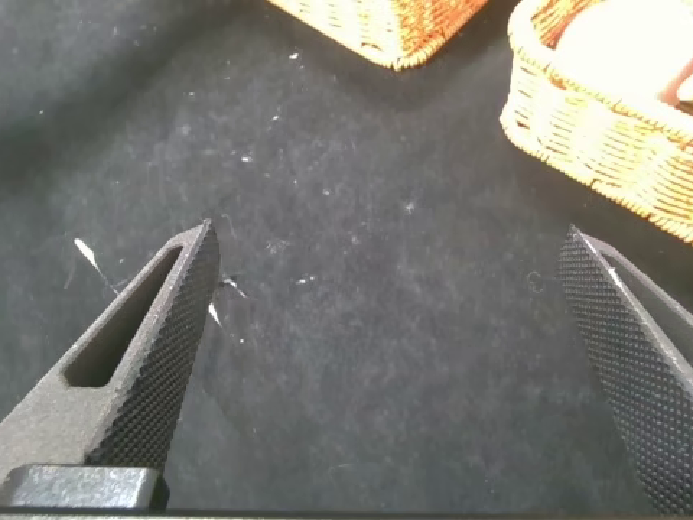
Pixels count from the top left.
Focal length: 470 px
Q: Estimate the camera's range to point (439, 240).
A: 0.259 m
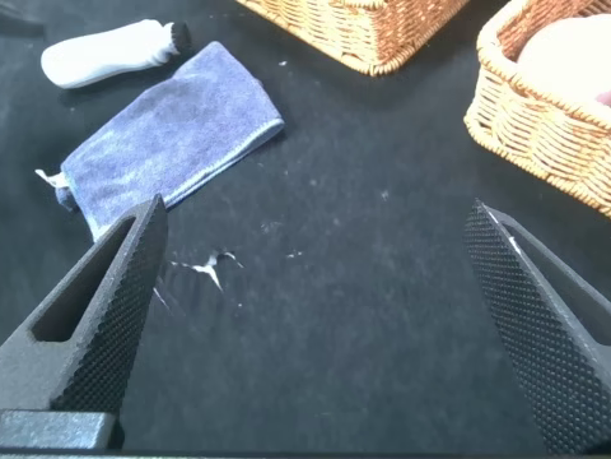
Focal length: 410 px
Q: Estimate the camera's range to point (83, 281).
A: 0.090 m
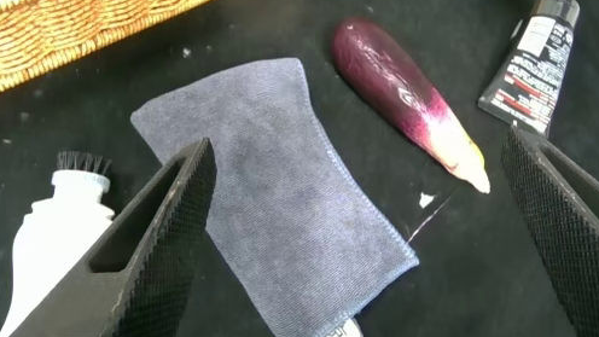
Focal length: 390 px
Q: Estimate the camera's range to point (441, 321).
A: 0.262 m
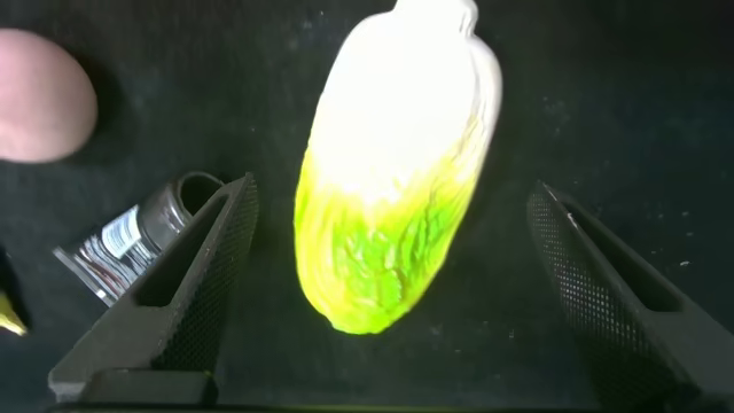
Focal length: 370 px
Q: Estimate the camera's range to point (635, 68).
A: 0.198 m
